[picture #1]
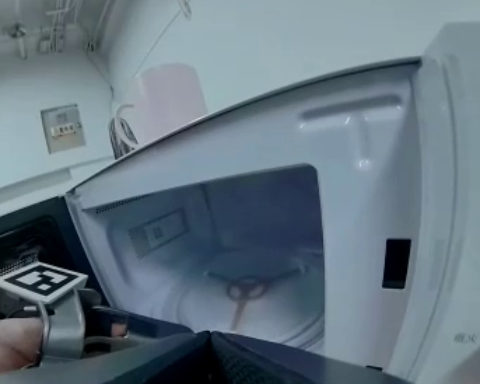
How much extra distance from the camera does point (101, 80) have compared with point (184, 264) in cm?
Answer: approx. 185.0 cm
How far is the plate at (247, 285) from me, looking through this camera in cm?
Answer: approx. 29.3 cm
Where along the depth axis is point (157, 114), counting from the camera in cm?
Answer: approx. 20.7 cm
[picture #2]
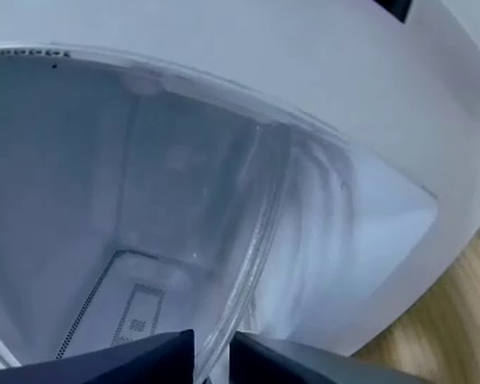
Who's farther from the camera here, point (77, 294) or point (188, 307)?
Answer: point (188, 307)
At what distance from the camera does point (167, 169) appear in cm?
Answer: approx. 28.9 cm
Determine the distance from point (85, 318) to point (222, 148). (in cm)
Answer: approx. 29.4 cm
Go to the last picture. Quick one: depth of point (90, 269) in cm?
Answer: approx. 23.7 cm
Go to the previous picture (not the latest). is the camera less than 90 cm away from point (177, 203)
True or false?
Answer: true
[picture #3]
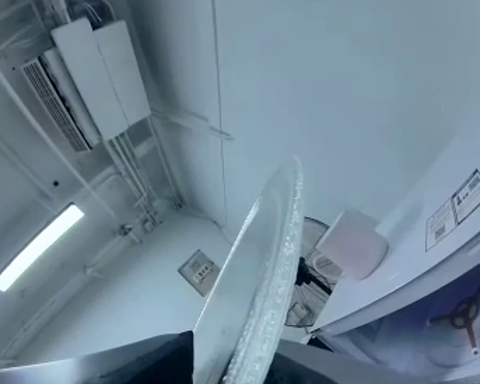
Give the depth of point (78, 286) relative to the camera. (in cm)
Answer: approx. 215.1 cm
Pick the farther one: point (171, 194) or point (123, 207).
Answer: point (171, 194)
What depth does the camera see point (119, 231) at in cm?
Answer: approx. 229.8 cm
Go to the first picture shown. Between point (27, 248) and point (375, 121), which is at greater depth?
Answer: point (27, 248)
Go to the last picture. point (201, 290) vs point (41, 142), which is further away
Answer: point (201, 290)
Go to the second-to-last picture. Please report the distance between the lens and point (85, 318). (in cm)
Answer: approx. 19.7 cm
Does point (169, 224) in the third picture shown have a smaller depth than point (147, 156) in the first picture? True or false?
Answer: false
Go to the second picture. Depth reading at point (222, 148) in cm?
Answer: approx. 29.2 cm
